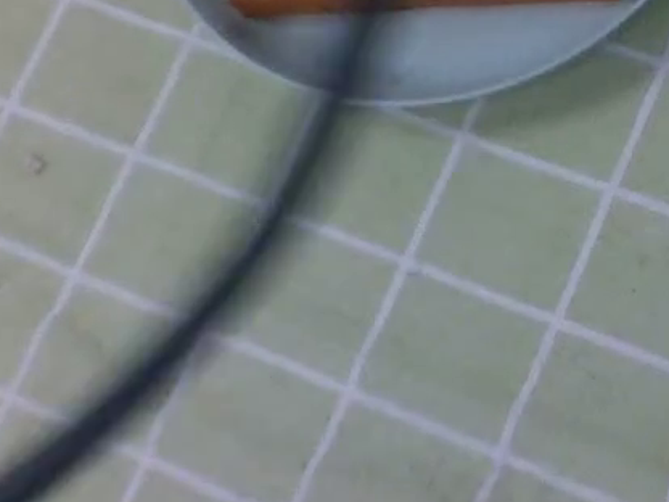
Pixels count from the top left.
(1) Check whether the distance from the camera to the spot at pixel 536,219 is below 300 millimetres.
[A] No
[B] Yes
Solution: [A]
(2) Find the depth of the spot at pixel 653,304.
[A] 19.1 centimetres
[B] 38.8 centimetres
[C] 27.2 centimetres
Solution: [B]
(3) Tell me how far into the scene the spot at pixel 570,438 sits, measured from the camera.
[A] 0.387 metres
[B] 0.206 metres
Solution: [A]
